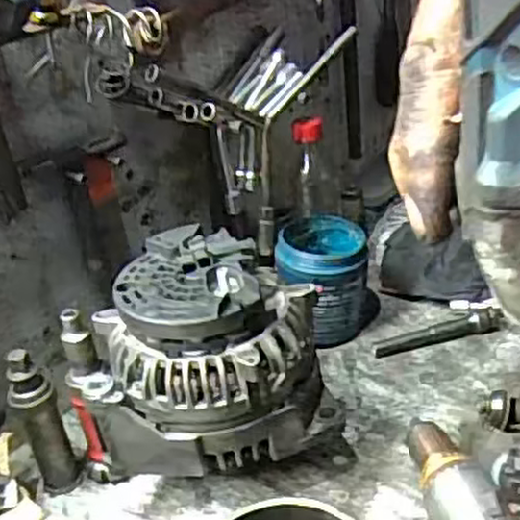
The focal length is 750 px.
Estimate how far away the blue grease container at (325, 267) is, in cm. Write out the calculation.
Opposite edges: (325, 213), (325, 348)
True size ≈ 13.7 cm
Apparent size = 348 − 213 = 135 px
Distance from the camera = focal length × true size / apparent size = 750 × 13.7 / 135 = 76.1 cm
